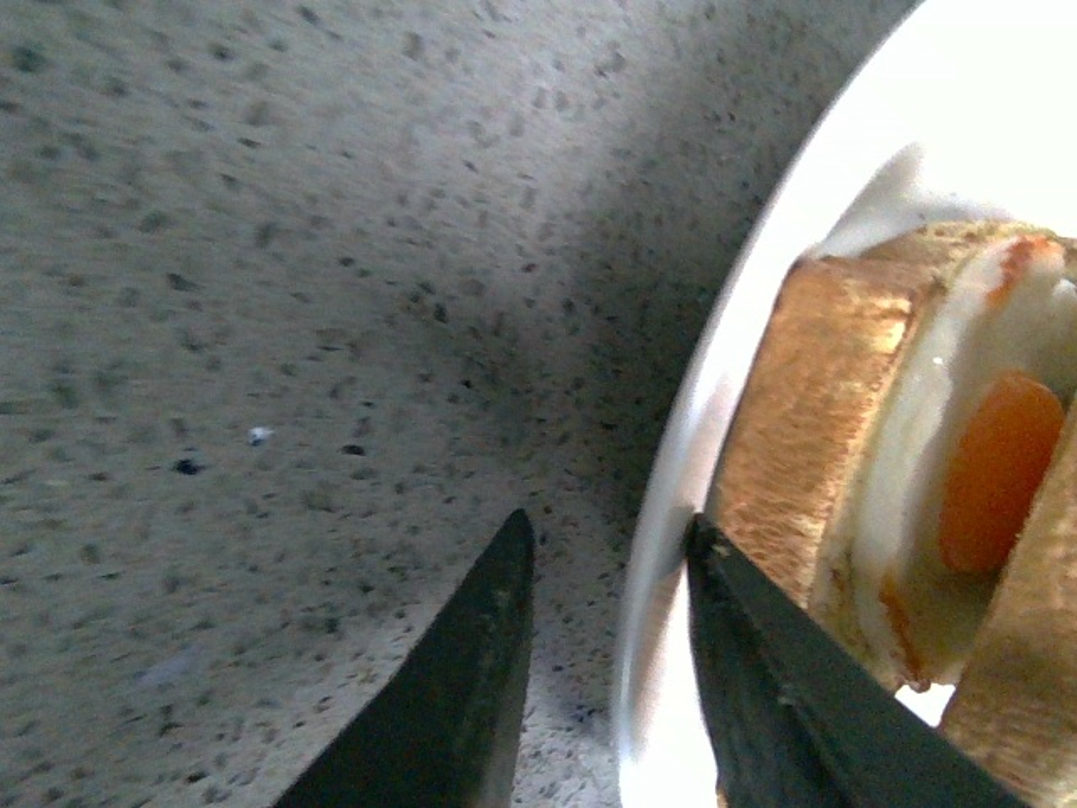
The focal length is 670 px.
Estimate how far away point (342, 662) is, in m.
0.094
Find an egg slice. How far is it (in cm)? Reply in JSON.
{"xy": [960, 455], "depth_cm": 10.2}
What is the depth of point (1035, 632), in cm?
8.5
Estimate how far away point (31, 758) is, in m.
0.073
